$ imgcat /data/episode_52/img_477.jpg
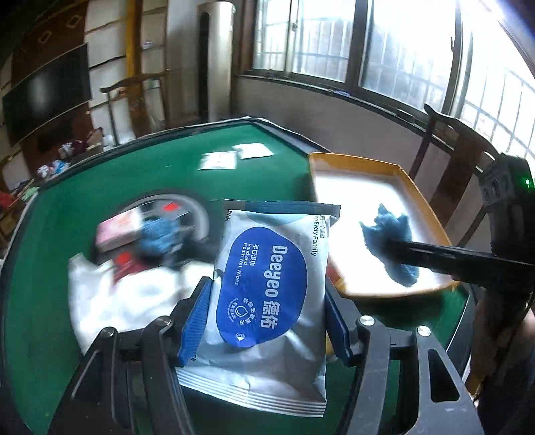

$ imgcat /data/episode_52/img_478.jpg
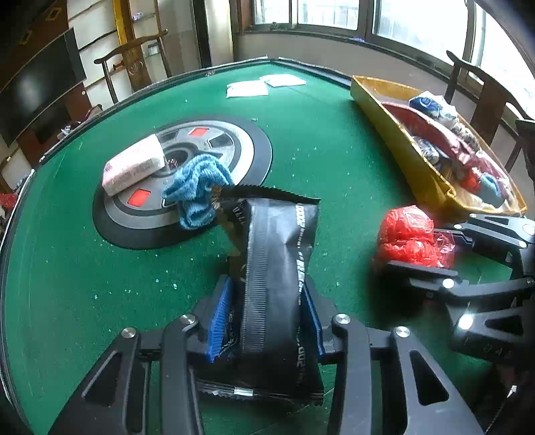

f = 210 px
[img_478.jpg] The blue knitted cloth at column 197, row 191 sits 14.4 centimetres from the camera.
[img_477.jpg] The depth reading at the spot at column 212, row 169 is 42.3 centimetres.
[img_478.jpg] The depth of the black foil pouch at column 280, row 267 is 10.0 centimetres.
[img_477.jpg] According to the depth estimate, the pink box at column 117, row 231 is 24.6 centimetres from the camera.
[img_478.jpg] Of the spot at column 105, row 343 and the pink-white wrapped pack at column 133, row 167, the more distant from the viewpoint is the pink-white wrapped pack at column 133, row 167.
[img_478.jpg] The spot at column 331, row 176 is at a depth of 18.9 centimetres.
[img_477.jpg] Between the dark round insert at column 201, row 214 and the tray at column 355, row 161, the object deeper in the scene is the tray.
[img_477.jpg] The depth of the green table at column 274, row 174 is 42.0 centimetres.
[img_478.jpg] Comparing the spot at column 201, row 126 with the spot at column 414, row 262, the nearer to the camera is the spot at column 414, row 262.
